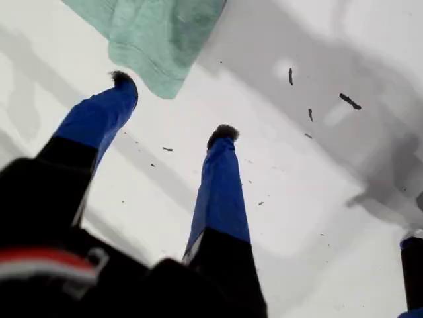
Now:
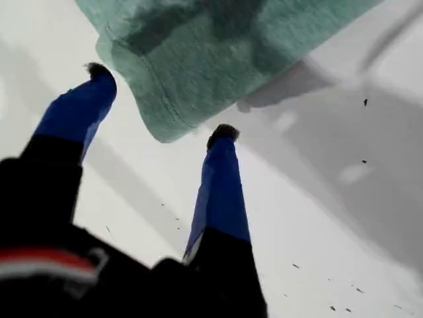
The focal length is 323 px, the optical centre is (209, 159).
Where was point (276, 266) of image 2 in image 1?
[199, 144]
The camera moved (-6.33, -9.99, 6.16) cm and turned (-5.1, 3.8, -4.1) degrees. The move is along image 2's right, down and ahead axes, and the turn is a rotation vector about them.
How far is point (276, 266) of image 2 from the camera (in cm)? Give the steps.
Match in image 1: (199, 144)
Lens distortion: small
Corrected for the turn = (199, 144) rotated by (5.1, -3.8, 4.1) degrees = (179, 113)
Shift in y = 113 - 266 = -153 px
Pixels from centre = 113 - 159 = -46 px
Depth = (focal length × move down - pixels from centre × move ahead) / shift = (323 × (-9.99) - (-46) × 6.16) / (-153) = (-3226.77 - (-283.36)) / (-153) = -2943.41 / (-153) = 19.2 cm
